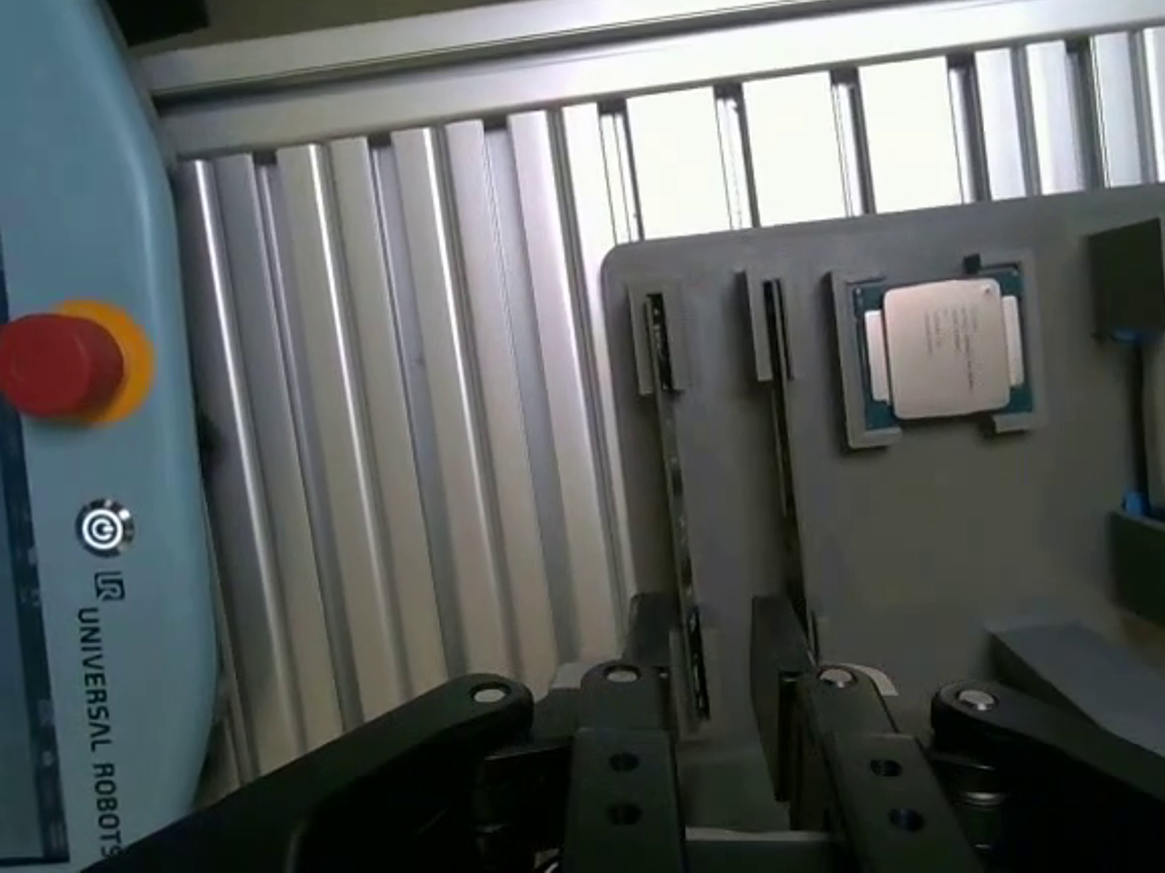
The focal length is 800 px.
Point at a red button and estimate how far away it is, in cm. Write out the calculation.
Location: (61, 359)
Edges: (62, 315), (62, 416)
Size in pixels = 416 - 315 = 101 px
Real size ≈ 2.8 cm
Distance = focal length · real size / size in pixels = 800 · 2.8 / 101 = 22.2 cm
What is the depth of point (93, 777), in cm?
24.3
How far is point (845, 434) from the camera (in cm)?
26.3
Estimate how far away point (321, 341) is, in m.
0.277
